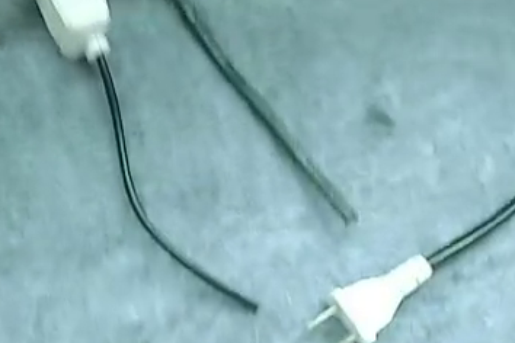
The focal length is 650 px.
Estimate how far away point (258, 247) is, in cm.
25.8
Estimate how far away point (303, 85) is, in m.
0.269
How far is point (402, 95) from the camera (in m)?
0.265
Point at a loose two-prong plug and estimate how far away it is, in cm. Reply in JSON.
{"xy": [373, 301], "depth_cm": 24.6}
